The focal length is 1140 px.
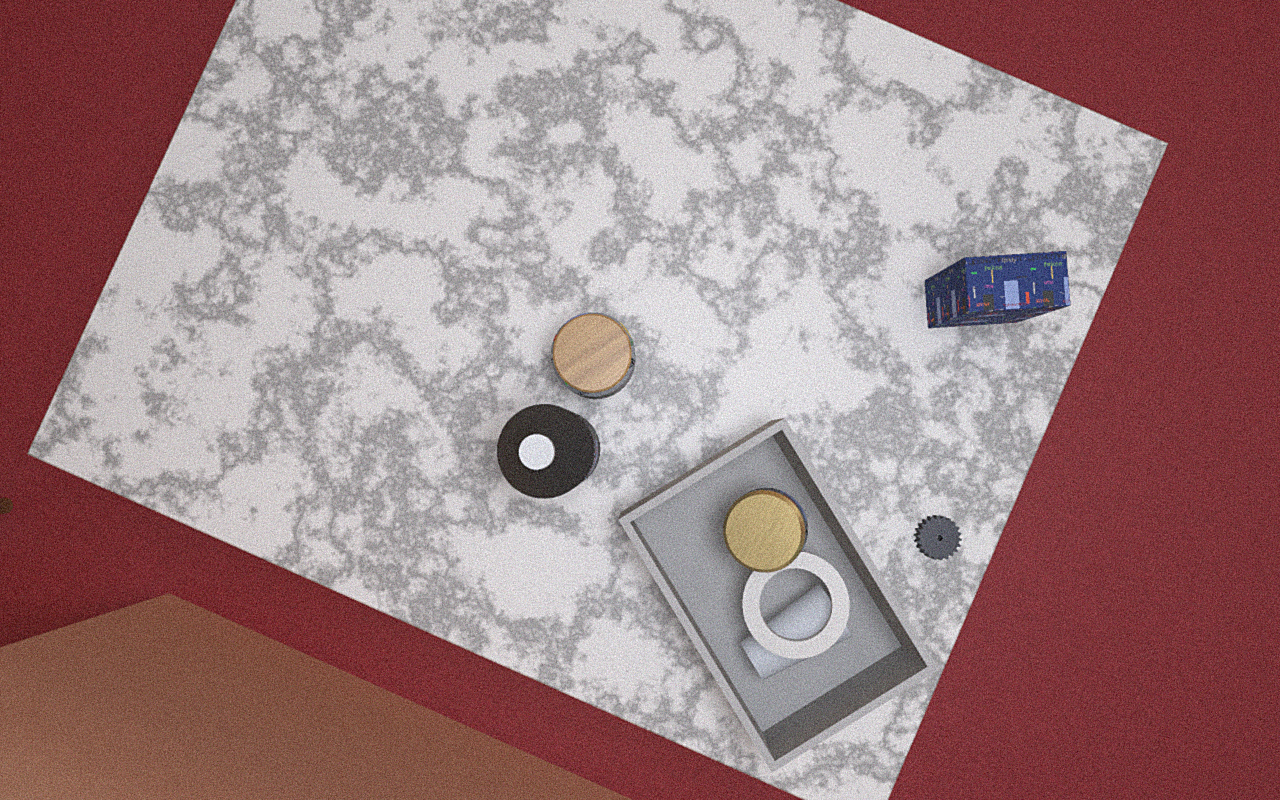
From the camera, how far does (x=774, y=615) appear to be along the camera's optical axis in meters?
1.277

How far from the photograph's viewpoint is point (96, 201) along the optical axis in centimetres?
199.4

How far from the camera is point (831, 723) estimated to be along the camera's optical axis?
45.85 inches

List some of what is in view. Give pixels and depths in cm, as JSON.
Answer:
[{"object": "jar", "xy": [593, 355], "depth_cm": 118.7}, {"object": "can", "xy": [765, 530], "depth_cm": 116.4}]

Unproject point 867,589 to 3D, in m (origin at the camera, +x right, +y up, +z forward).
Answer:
(0.254, -0.212, 1.271)

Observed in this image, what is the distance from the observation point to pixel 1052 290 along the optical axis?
1130 millimetres

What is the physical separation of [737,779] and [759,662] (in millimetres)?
828

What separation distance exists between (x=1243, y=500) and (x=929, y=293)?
41.23 inches

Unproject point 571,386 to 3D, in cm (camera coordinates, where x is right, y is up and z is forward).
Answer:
(-7.1, 1.4, 118.7)

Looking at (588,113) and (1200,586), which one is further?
(1200,586)

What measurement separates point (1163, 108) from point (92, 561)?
6.653 ft

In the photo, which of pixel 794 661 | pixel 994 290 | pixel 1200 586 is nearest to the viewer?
pixel 994 290

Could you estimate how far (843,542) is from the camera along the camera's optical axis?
4.034 ft

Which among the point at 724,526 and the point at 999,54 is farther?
the point at 999,54

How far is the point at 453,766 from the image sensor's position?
1.736 metres

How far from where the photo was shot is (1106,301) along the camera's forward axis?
78.21 inches

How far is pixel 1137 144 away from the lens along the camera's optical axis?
1.300m

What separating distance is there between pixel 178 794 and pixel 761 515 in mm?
723
